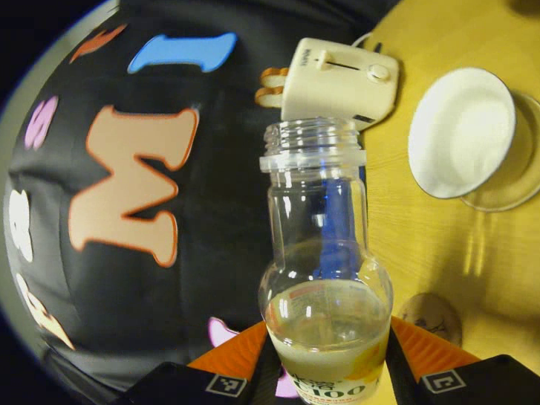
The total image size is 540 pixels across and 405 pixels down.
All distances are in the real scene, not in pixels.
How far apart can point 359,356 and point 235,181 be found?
1.416 feet

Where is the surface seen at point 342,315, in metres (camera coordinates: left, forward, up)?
(-0.025, 0.077, -0.048)

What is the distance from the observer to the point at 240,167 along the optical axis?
1.563ft

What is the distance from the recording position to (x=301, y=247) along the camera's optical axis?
8.5cm

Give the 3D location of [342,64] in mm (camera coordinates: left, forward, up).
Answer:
(-78, 247, 203)

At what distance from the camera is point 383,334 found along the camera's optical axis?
80 mm

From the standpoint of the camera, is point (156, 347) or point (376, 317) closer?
point (376, 317)

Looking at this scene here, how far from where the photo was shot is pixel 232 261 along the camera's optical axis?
1.574ft

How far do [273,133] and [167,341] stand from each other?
64.4cm

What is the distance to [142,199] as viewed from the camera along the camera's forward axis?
0.460 meters

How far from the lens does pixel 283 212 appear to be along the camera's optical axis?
0.282 ft

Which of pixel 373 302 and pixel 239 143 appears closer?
pixel 373 302

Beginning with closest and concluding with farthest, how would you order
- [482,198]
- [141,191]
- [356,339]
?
1. [356,339]
2. [482,198]
3. [141,191]

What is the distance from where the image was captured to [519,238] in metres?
0.087

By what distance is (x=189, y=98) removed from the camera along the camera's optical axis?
0.465 m

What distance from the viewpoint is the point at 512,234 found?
0.309 ft

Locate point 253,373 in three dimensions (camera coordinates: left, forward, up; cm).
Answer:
(1.3, 7.4, -7.8)

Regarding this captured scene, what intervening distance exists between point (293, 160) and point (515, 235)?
154mm

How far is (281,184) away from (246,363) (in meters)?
0.088

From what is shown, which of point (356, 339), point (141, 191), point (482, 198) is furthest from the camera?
point (141, 191)

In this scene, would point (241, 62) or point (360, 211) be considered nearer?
point (360, 211)

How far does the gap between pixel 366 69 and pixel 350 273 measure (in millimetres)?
296

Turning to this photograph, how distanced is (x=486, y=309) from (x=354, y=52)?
35.5 cm
